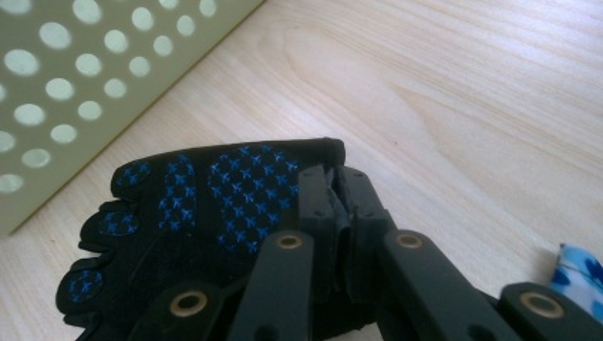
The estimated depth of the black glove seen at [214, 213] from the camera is 9.7 centimeters.
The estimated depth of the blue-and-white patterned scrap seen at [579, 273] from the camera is 9.1 centimeters.
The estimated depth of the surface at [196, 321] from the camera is 5.1 centimeters.
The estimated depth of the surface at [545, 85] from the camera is 12.9 centimeters.
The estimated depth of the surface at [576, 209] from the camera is 10.9 centimeters.
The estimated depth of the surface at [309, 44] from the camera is 16.3 centimeters.
